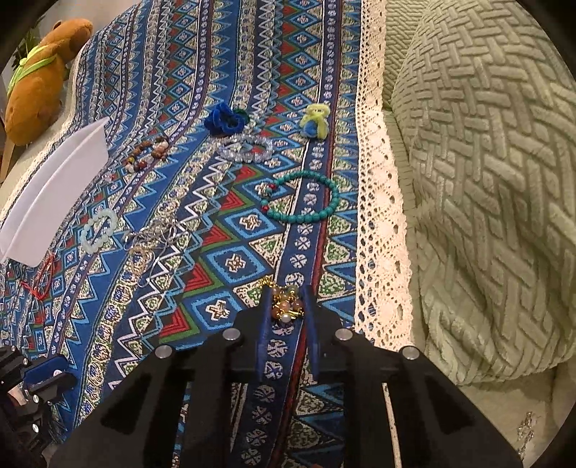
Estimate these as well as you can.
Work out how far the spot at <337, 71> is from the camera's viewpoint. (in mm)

~245 mm

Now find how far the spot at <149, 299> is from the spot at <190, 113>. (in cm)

~30.2 cm

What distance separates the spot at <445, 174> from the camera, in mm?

~102 mm

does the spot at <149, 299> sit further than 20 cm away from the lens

No

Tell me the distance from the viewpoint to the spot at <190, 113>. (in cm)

~29.4 cm

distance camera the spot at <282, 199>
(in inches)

~7.0 in

